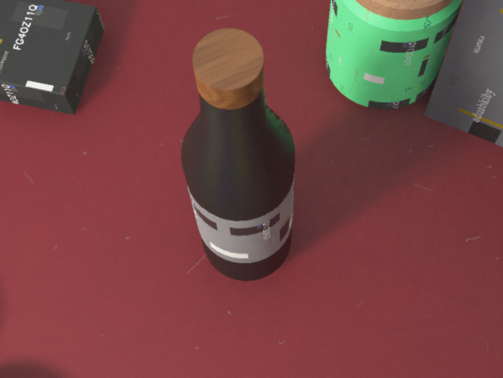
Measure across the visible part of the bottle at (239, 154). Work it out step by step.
Real span ≈ 5.9 cm
Edge pixels: (181, 154), (295, 154)
Span in the image = 295 − 181 = 114 px
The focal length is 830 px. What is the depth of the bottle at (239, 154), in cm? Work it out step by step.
Distance = focal length × real span ÷ span in the image = 830 × 5.9 ÷ 114 = 43.0 cm
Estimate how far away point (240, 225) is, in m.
0.451
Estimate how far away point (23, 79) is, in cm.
57.8
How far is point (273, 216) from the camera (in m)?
0.455
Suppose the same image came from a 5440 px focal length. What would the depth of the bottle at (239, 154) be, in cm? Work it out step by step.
Distance = focal length × real span ÷ span in the image = 5440 × 5.9 ÷ 114 = 281.5 cm
